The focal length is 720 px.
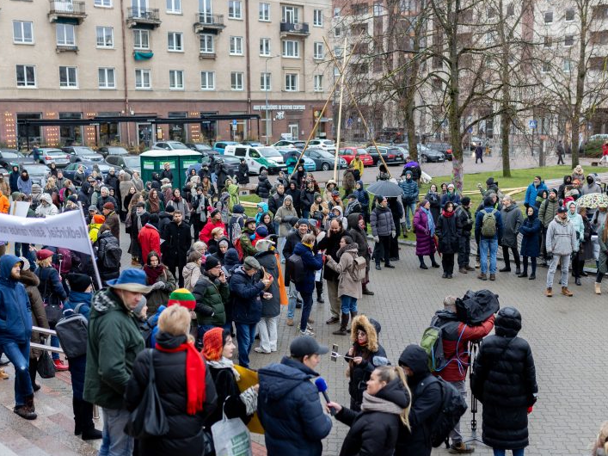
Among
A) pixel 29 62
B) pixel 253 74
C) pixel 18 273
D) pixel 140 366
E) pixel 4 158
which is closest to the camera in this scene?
pixel 140 366

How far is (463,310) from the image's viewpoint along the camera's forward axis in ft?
25.0

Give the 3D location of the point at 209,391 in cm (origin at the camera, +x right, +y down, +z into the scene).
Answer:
(-67, 117, 510)

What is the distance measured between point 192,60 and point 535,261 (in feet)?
158

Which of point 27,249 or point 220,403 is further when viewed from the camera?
point 27,249

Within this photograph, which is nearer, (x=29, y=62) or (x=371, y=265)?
(x=371, y=265)

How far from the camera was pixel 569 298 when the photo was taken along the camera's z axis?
14.2m

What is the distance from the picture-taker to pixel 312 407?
16.9 ft

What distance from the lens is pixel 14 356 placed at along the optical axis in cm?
748

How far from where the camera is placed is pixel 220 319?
31.1 ft

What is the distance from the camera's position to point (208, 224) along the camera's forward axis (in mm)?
13508

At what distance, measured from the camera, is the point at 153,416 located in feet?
16.0

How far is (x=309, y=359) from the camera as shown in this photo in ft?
17.6

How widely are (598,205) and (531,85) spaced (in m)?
8.23

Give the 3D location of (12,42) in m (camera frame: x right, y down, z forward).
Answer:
(-20.40, -12.96, 50.65)

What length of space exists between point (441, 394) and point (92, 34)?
175 feet

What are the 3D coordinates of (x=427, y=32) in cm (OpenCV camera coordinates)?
(440, -695, 2556)

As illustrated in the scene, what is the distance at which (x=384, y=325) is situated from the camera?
12.6 meters

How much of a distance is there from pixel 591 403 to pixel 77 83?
167 feet

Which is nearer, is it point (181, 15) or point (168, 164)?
point (168, 164)

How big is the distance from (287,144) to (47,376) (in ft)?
140

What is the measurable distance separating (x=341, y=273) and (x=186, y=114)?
49.7m

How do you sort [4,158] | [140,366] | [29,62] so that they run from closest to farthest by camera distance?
[140,366]
[4,158]
[29,62]
